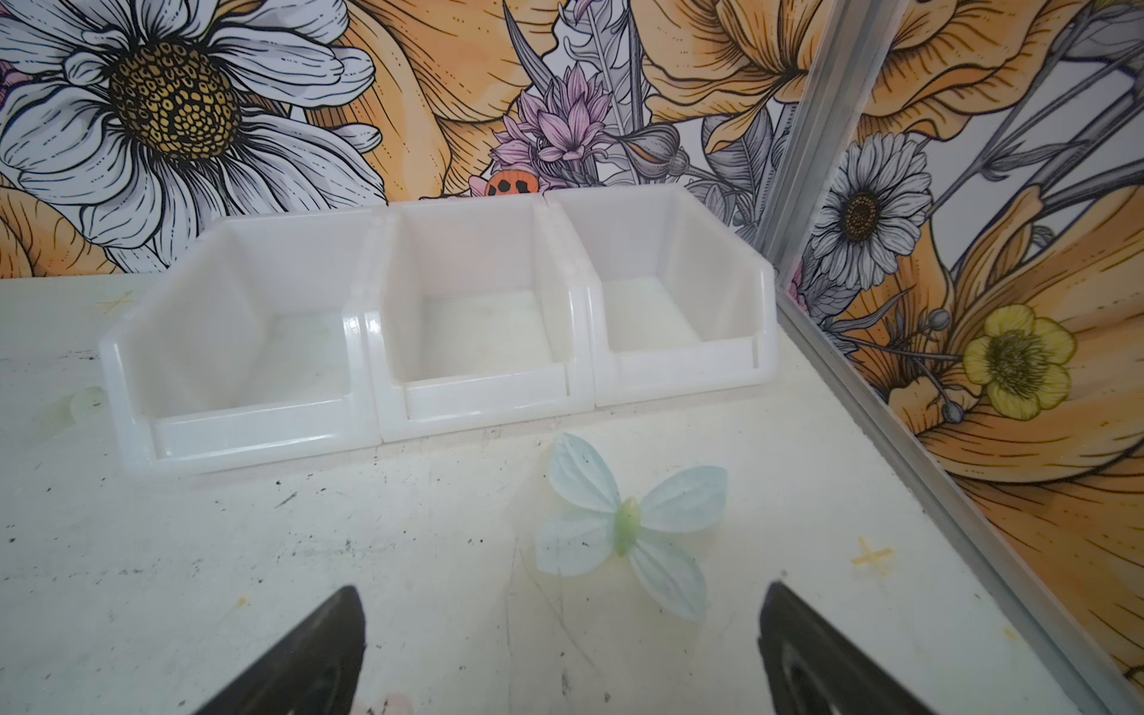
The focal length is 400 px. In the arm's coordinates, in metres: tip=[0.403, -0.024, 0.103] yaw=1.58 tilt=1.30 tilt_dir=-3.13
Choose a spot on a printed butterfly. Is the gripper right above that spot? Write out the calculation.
Printed butterfly: pixel (624, 527)
Going straight down, the gripper lands at: (565, 702)
Gap right in the picture ≈ 0.032 m
Gap up in the picture ≈ 0.071 m
Picture right, in the arm's axes = (cos(yaw), sin(yaw)) = (cos(1.58), sin(1.58)) = (-0.009, 1.000)
Picture up, in the arm's axes = (-sin(yaw), cos(yaw)) = (-1.000, -0.009)
Move = gap right * picture right + gap up * picture up = 0.032 * (-0.009, 1.000) + 0.071 * (-1.000, -0.009) = (-0.071, 0.031) m
Goal = tip + move = (0.403, -0.024) + (-0.071, 0.031) = (0.332, 0.007) m
Distance to move = sqrt((-0.071)^2 + 0.031^2) = 0.077 m
Lined up (within 0.02 m)? 0.077 >= 0.02, so no
